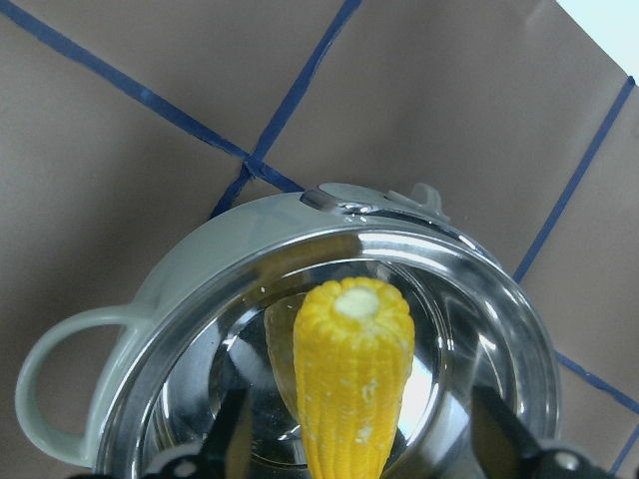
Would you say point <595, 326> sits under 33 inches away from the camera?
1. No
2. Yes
2.
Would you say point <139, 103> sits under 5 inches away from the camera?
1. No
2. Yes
1.
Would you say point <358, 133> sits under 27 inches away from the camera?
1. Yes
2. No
1.
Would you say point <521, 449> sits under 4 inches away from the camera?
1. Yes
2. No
2.
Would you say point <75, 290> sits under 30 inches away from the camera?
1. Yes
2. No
1.
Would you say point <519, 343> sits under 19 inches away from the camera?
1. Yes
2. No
1.
